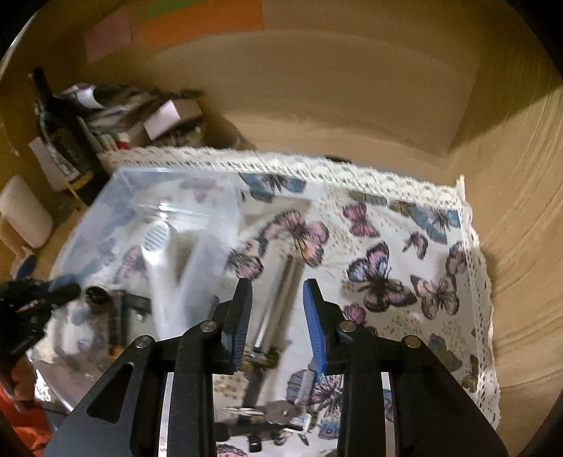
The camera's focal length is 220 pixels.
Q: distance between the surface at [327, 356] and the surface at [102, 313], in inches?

Approximately 9.7 inches.

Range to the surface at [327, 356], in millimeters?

Approximately 65 millimeters.

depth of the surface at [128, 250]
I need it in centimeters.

Approximately 22.9 centimeters.

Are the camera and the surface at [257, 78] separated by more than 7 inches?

Yes.

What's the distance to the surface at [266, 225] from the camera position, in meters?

Approximately 0.250 meters.

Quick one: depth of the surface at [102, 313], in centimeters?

Approximately 17.5 centimeters.

